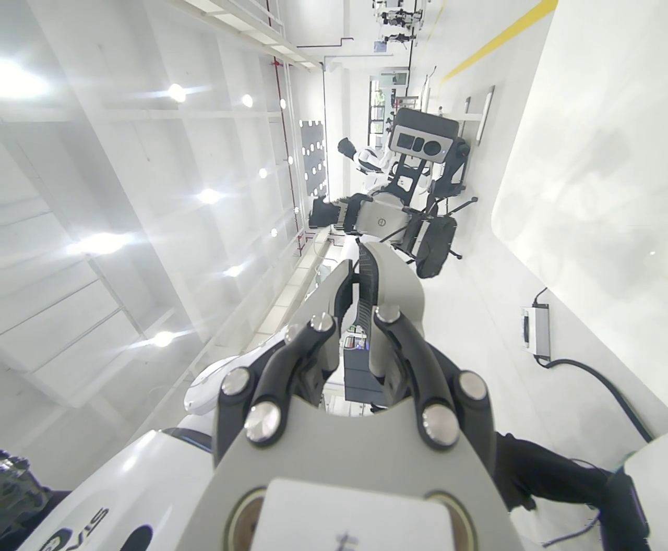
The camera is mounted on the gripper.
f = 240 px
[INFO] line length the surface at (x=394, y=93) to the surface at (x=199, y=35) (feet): 13.8
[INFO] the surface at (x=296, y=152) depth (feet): 22.0
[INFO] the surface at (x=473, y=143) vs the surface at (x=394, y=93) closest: surface at (x=473, y=143)
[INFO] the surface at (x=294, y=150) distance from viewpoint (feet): 21.8
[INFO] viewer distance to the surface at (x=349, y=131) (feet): 21.3
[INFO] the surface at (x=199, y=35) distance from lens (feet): 13.2
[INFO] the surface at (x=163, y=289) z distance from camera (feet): 13.0
